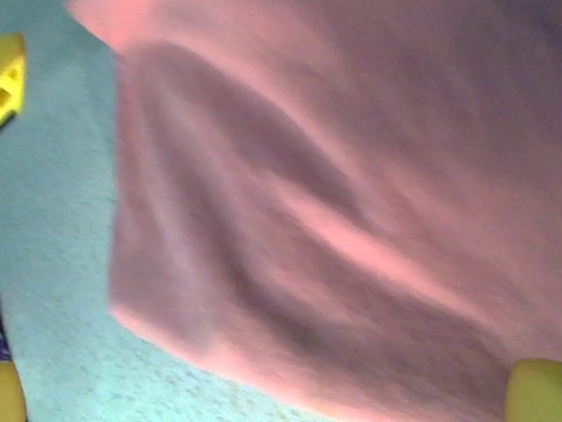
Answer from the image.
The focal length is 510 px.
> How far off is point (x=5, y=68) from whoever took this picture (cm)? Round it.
24
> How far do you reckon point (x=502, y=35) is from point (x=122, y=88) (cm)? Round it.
19
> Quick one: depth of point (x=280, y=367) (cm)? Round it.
18
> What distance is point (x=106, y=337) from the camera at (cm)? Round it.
34
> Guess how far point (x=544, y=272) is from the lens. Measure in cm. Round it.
14
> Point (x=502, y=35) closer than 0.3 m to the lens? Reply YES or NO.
YES
